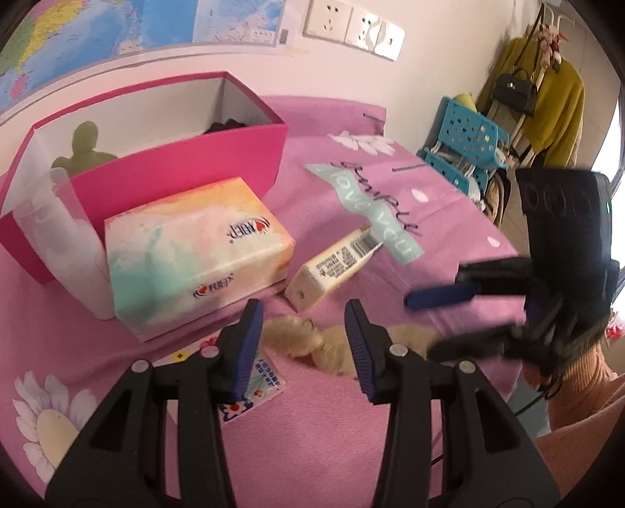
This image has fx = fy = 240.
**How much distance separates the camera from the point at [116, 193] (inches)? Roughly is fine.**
I'd say 5 inches.

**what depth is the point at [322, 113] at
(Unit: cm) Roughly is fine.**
Close to 41 centimetres.

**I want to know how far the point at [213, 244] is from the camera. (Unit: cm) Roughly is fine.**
It's about 14 centimetres away.

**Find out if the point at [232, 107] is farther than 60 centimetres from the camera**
No.

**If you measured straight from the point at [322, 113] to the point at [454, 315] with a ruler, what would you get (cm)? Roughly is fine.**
Roughly 41 centimetres.

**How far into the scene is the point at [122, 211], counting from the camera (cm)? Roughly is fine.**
15 centimetres.

